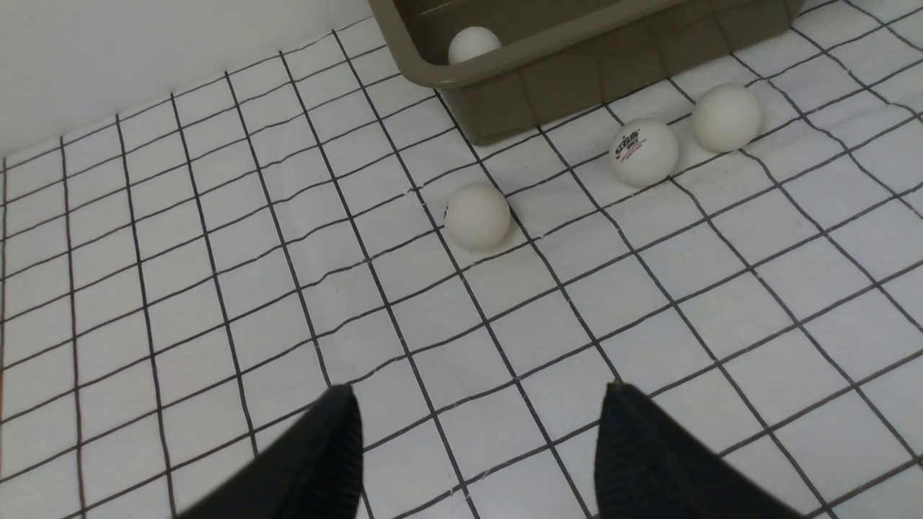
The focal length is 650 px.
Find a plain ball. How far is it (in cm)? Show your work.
Pixel: (476, 215)
Edge pixels: (453, 193), (502, 241)
Apparent span = sqrt((502 - 453)**2 + (241 - 193)**2) = 69 px
Actual span ~ 4.0 cm
Distance = focal length * actual span / apparent span = 650 * 4.0 / 69 = 37.7 cm
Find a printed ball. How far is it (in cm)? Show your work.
Pixel: (644, 152)
Edge pixels: (614, 166), (675, 136)
Apparent span = sqrt((675 - 614)**2 + (166 - 136)**2) = 68 px
Actual span ~ 3.9 cm
Distance = focal length * actual span / apparent span = 650 * 3.9 / 68 = 37.3 cm
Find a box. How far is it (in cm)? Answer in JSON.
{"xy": [577, 80], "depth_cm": 41.4}
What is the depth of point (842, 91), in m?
0.422
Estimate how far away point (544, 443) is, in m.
0.329
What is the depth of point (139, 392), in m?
0.383
